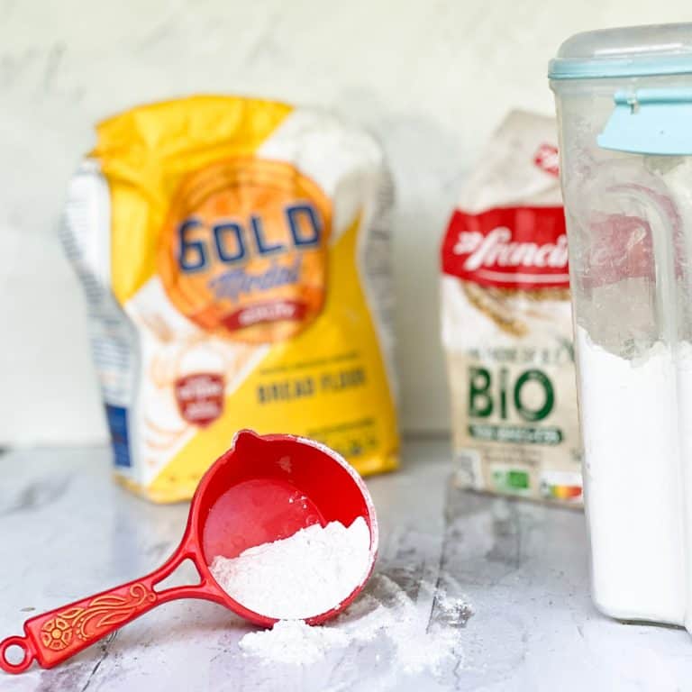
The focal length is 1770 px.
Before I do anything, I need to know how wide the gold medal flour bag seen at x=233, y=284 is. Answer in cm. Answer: 18.1
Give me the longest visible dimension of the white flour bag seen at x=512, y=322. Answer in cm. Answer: 22.2
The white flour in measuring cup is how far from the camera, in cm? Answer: 88.5
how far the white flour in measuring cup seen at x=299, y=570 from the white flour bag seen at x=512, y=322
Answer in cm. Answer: 23.1
